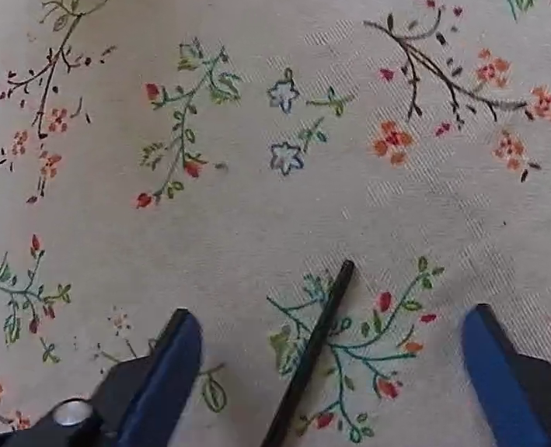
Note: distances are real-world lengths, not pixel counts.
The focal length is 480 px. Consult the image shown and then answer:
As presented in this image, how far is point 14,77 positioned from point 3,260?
2.81 inches

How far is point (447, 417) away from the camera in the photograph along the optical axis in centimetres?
11.3

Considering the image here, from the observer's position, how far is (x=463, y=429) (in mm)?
112

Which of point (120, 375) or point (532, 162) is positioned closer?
point (120, 375)

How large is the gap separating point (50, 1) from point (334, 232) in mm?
148

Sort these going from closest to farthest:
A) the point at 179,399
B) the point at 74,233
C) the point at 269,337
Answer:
1. the point at 179,399
2. the point at 269,337
3. the point at 74,233

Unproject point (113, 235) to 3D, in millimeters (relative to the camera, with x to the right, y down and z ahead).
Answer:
(-51, 4, 144)

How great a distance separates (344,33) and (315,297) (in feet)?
0.247

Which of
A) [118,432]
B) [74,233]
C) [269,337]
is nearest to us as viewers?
[118,432]

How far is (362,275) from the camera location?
0.404 ft

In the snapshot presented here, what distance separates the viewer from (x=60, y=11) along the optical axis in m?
0.163

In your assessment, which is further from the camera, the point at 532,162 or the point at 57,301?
the point at 57,301

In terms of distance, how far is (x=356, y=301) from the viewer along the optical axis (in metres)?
0.123

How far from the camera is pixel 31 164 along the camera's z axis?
15.6cm

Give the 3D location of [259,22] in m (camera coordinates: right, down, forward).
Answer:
(-0.006, -0.061, 0.138)

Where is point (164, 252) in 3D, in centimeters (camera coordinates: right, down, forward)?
(-3.3, 0.9, 13.9)

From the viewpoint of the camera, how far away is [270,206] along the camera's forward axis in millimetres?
131

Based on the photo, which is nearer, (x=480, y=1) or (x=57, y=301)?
(x=480, y=1)

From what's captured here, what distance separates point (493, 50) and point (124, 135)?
0.115 metres

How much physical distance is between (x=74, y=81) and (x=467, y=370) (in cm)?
15.4

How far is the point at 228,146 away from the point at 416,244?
0.059 m

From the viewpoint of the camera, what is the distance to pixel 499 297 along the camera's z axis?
113 mm

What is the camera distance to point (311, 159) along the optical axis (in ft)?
0.426
